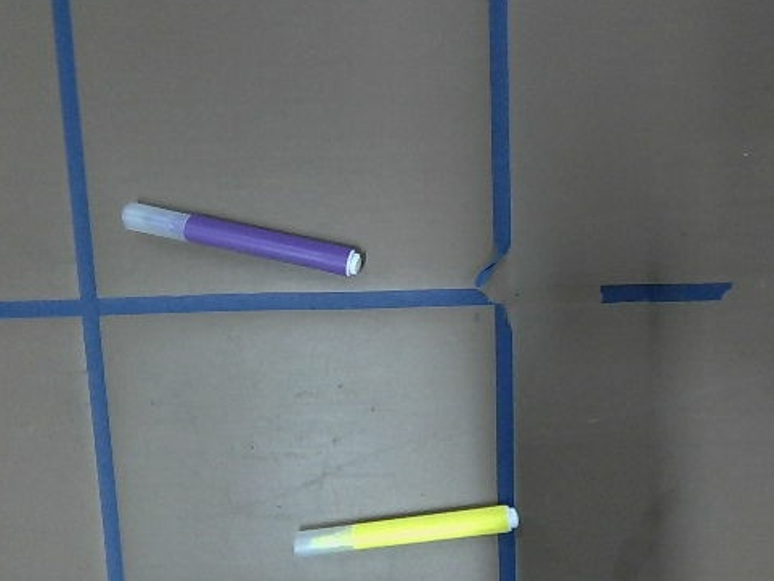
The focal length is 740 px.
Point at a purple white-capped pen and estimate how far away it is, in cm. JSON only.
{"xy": [188, 227], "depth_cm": 41.5}
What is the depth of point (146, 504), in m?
0.449
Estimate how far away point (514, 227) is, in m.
0.421
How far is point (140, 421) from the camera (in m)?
0.442
